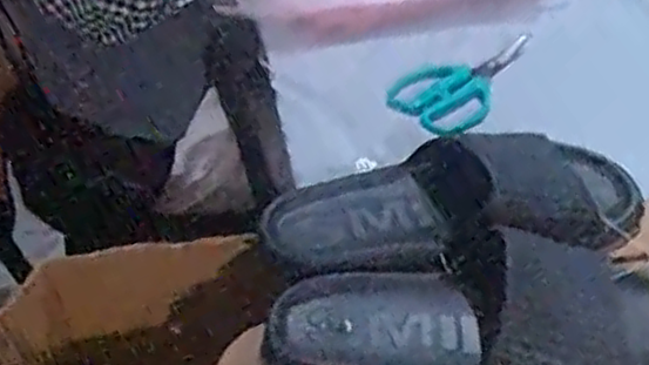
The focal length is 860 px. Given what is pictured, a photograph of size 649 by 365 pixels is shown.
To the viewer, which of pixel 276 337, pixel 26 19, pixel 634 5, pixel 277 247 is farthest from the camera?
pixel 634 5

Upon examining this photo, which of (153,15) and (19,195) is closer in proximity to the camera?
(153,15)

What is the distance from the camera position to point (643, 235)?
64.0 centimetres

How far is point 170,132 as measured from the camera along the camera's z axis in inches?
37.00

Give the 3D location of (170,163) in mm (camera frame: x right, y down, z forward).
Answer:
(-171, -21, 960)

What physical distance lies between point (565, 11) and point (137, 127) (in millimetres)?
458

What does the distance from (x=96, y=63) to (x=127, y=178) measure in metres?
0.156

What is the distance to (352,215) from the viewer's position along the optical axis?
2.183 feet

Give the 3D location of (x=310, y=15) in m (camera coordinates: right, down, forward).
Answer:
(-0.014, -0.164, 0.855)

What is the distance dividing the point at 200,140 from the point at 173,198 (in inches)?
3.06

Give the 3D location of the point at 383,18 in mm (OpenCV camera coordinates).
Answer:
(58, -161, 855)

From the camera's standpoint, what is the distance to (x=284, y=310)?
23.43 inches

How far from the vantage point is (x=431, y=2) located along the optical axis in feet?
2.786

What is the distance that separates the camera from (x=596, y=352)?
1.814 feet

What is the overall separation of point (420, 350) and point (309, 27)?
1.286 ft

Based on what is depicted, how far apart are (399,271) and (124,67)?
0.392 metres

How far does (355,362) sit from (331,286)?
0.059 metres

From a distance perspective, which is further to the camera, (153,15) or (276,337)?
(153,15)

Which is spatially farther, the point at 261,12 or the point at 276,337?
the point at 261,12

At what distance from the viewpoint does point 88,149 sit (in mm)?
934

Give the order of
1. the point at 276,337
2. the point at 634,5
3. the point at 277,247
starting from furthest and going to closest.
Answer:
the point at 634,5 → the point at 277,247 → the point at 276,337

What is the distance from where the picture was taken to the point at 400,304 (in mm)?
595

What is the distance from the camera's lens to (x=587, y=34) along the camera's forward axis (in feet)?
2.873
